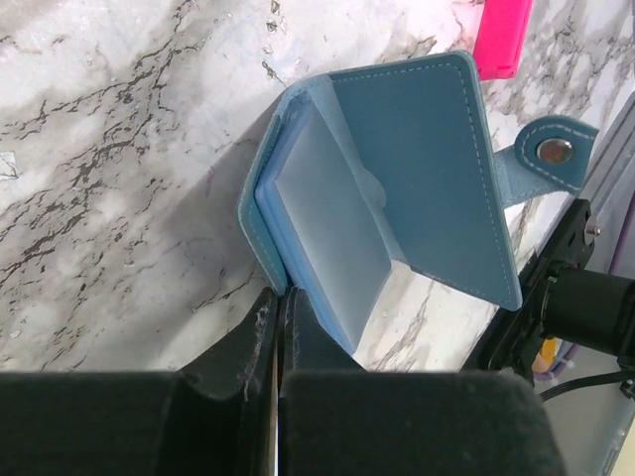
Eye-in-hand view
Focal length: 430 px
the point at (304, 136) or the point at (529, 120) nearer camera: the point at (304, 136)
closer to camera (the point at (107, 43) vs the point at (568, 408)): the point at (107, 43)
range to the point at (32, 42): 11.6 centimeters
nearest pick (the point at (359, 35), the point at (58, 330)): the point at (58, 330)
